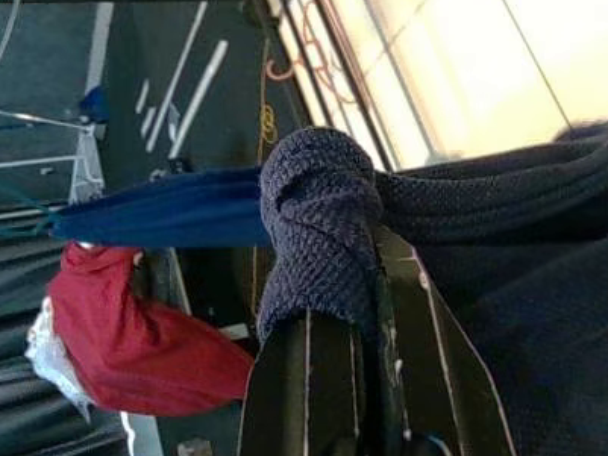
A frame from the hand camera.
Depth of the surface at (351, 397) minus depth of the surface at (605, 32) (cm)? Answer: -76.4 centimeters
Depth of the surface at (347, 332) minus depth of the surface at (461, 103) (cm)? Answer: -101.2 centimeters
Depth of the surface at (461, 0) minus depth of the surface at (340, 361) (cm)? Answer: 96.9 centimeters
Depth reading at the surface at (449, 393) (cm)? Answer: 7.1 centimeters
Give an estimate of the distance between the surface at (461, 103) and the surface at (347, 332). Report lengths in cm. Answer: 107.6 centimeters
